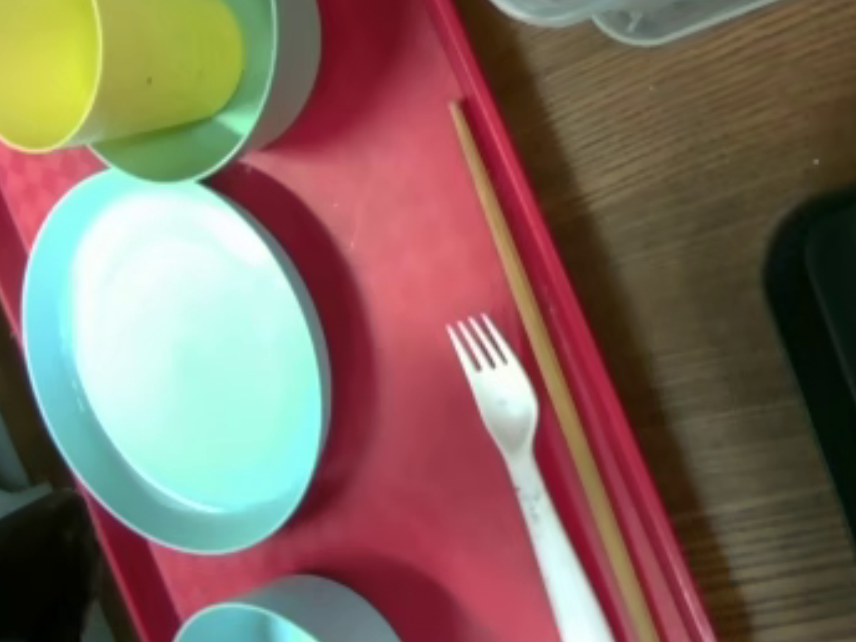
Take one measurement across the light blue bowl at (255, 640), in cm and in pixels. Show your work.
Actual span ≈ 9.5 cm
Opposite edges: (180, 630), (391, 630)
Span in the image = 391 - 180 = 211 px
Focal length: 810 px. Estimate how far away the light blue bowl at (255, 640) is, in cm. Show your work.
Depth = focal length · actual span / span in the image = 810 · 9.5 / 211 = 36.5 cm
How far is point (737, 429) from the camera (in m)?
0.286
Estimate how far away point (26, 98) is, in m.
0.299
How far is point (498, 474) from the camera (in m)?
0.326
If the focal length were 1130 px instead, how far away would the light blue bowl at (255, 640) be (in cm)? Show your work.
Depth = focal length · actual span / span in the image = 1130 · 9.5 / 211 = 50.9 cm
